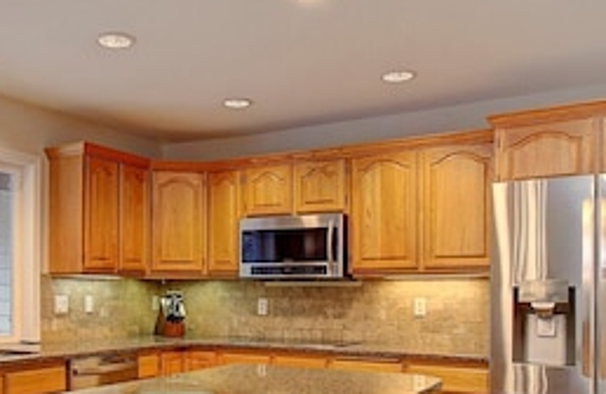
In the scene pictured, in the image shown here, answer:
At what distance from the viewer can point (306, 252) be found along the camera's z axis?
15.5 feet

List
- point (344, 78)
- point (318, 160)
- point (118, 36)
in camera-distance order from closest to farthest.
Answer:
point (118, 36)
point (344, 78)
point (318, 160)

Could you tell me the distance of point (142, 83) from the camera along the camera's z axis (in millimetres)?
4048

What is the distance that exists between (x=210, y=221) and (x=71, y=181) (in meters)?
1.13

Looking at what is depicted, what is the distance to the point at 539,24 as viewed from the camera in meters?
3.42

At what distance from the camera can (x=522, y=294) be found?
3696 millimetres

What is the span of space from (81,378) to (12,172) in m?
1.52

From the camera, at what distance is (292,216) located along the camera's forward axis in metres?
4.83

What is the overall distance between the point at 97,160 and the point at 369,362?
2246 mm

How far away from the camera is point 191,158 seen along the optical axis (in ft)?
18.7

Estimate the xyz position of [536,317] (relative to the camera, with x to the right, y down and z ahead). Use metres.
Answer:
(1.17, 0.64, 3.67)

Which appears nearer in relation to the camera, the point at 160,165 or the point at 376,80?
the point at 376,80

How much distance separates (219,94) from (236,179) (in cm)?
89

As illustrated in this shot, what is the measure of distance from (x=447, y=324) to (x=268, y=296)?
1359mm

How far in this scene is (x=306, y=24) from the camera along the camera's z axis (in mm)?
3265

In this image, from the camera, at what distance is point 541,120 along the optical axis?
12.7 feet

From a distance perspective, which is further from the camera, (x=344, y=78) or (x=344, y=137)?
(x=344, y=137)

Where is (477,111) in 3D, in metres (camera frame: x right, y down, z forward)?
(1.08, -0.52, 4.71)

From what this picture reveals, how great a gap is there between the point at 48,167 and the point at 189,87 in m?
1.17

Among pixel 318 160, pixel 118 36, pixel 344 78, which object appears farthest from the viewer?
pixel 318 160

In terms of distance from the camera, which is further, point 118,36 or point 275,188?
point 275,188

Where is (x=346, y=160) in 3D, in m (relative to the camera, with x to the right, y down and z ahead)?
(0.26, -0.23, 4.76)

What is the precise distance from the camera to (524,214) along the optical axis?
3755 mm
